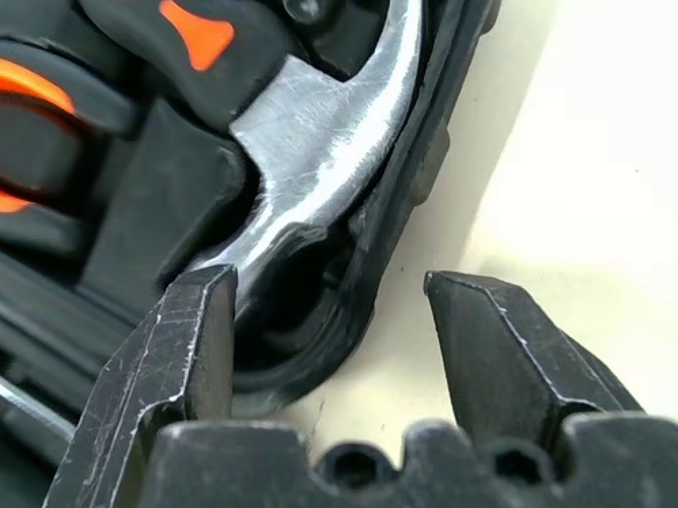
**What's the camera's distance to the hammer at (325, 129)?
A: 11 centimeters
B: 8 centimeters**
A

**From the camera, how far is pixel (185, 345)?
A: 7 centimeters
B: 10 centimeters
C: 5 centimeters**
A

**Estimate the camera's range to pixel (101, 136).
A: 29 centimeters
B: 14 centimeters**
B

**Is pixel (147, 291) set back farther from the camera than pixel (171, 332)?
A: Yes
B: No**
A

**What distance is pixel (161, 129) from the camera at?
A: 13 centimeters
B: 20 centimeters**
A

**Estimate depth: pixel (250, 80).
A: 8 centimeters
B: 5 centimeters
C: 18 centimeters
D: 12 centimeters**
D

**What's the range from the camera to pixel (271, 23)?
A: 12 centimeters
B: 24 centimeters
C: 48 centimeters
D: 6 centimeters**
A

